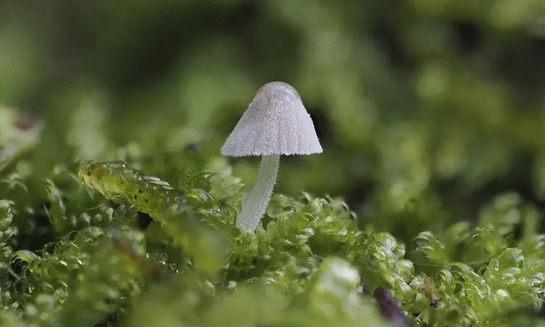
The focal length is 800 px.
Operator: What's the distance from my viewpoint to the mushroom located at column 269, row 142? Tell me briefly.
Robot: Maybe 5.2 cm.
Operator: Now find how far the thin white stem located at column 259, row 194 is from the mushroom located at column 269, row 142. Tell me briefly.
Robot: Estimated: 0.5 cm.
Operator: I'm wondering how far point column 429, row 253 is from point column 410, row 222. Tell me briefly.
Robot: Somewhere around 1.2 cm.
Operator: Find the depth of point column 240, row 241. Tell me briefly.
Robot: Approximately 5.3 cm.
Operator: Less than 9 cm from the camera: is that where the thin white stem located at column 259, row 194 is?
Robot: yes
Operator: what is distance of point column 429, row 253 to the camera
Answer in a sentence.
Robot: Its depth is about 6.0 cm.
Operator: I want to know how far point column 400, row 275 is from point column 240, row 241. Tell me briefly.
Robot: Somewhere around 1.1 cm.
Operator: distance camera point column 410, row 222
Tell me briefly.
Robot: Roughly 7.2 cm.
